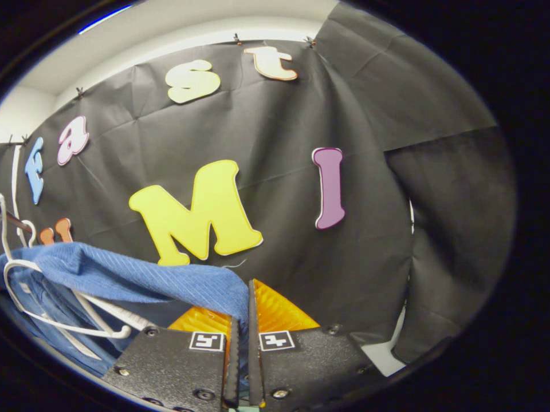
* **Distance (the surface at (215,254), the surface at (368,224)):** 55.1 cm
* **Distance (the surface at (340,205), the surface at (155,205)):** 57.6 cm
* **Distance (the surface at (246,131), the surface at (140,256)):** 56.0 cm
* **the surface at (155,205) vs the surface at (340,205) farther:** The surface at (340,205)
* **measured depth of the surface at (140,256):** 43.5 cm
